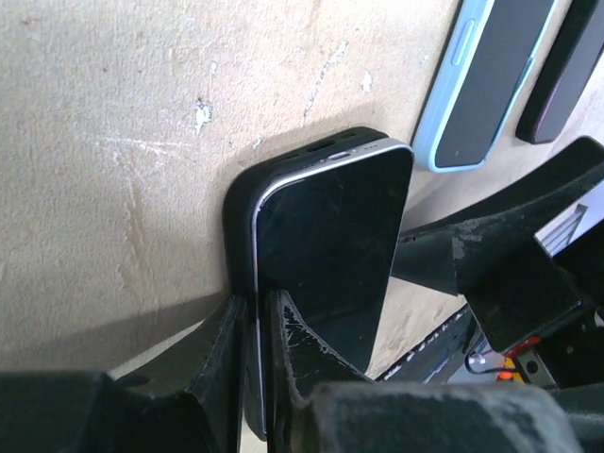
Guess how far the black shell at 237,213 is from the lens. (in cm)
12.5 centimeters
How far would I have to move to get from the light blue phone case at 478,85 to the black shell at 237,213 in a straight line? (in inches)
5.2 inches
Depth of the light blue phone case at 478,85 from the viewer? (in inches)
7.4 inches
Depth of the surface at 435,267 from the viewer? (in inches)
8.4 inches
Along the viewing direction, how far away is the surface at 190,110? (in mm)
104 millimeters
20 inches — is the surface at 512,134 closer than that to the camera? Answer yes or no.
Yes
